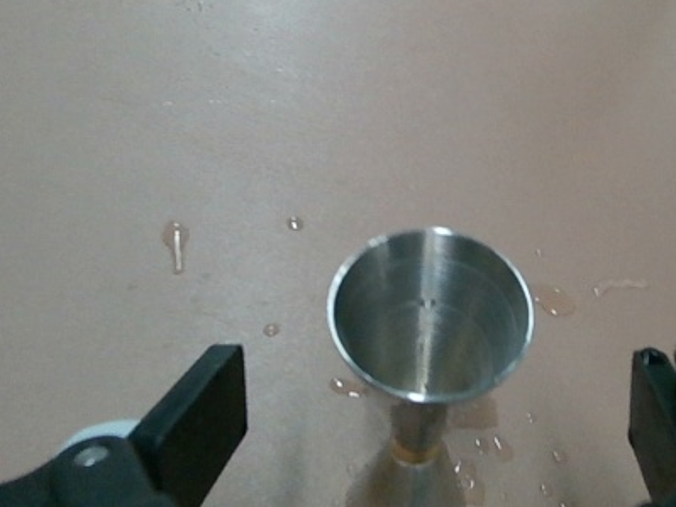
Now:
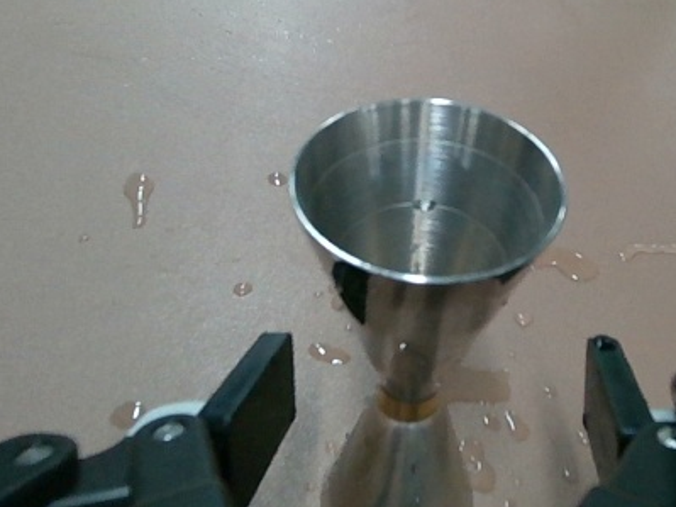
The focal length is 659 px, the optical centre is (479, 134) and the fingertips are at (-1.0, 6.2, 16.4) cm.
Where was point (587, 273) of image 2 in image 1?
[565, 308]
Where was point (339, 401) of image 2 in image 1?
[357, 428]
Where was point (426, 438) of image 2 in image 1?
[428, 474]
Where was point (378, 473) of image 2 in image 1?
[392, 498]
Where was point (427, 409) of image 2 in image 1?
[430, 454]
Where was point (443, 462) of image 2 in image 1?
[442, 487]
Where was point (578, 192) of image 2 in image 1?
[560, 229]
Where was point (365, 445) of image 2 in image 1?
[381, 476]
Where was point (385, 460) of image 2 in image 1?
[397, 489]
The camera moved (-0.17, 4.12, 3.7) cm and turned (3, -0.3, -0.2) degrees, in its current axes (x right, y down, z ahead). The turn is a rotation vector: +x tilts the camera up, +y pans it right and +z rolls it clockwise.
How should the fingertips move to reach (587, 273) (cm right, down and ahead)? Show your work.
In image 1: (565, 308)
Lens distortion: small
With the camera's turn undone = (565, 308) rotated by (-3, 0.3, 0.2) degrees = (569, 346)
Parallax in y = 346 − 273 = 73 px
Pixels from centre = 346 − 134 = 212 px
Depth = (focal length × move down − pixels from centre × move ahead) / parallax = (659 × 4.12 − 212 × 3.7) / 73 = (2715.08 − 784.4) / 73 = 1930.68 / 73 = 26.4 cm
Right of the camera = (x − centre x) × depth / focal length = (587 − 479) × 26.4 / 659 = 4.3 cm
Down from the camera = (y − centre y) × depth / focal length = (273 − 134) × 26.4 / 659 = 5.6 cm
From the fingertips = (right, down, depth) − fingertips = (4.3, 5.6, 26.4) − (-1.0, 6.2, 16.4) = (5.3, -0.6, 10.0) cm
Would closing now pinch that exact spot? no
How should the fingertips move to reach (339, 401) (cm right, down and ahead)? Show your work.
In image 1: (357, 428)
Lens distortion: small
With the camera's turn undone = (357, 428) rotated by (-3, 0.3, 0.2) degrees = (356, 470)
Parallax in y = 470 − 401 = 69 px
Pixels from centre = 470 − 134 = 336 px
Depth = (focal length × move down − pixels from centre × move ahead) / parallax = (659 × 4.12 − 336 × 3.7) / 69 = (2715.08 − 1243.2) / 69 = 1471.88 / 69 = 21.3 cm
Right of the camera = (x − centre x) × depth / focal length = (339 − 479) × 21.3 / 659 = -4.5 cm
Down from the camera = (y − centre y) × depth / focal length = (401 − 134) × 21.3 / 659 = 8.6 cm
From the fingertips = (right, down, depth) − fingertips = (-4.5, 8.6, 21.3) − (-1.0, 6.2, 16.4) = (-3.5, 2.4, 4.9) cm
Would closing now pinch that exact spot? no
